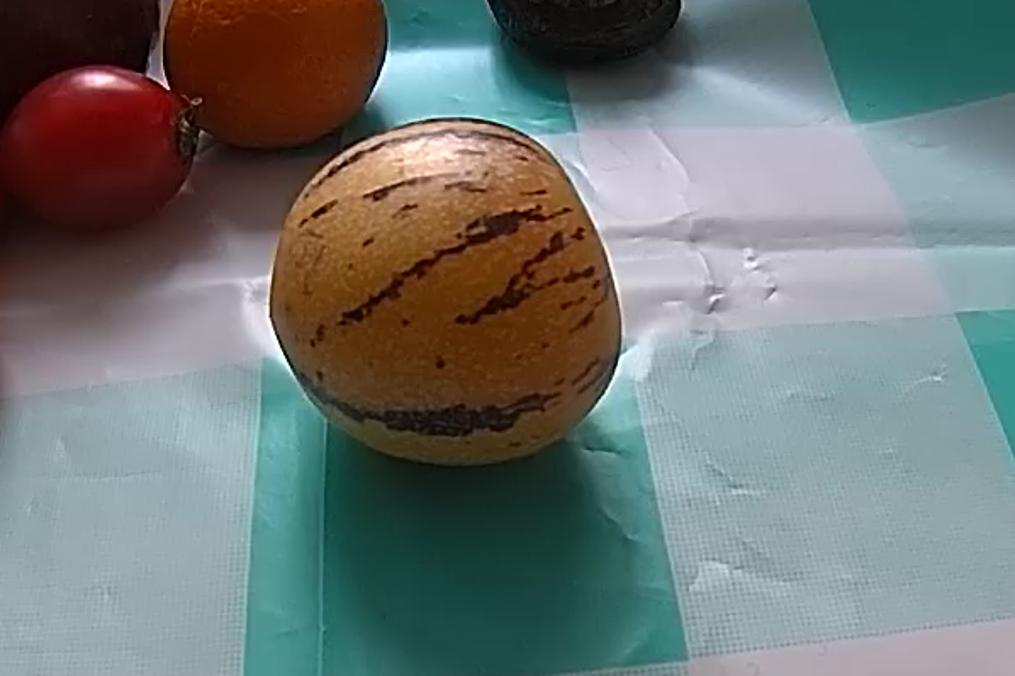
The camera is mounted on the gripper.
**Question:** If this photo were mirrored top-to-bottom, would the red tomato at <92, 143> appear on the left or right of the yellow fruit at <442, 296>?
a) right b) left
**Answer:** b

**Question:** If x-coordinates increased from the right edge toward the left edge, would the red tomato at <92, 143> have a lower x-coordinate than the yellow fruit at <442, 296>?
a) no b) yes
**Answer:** a

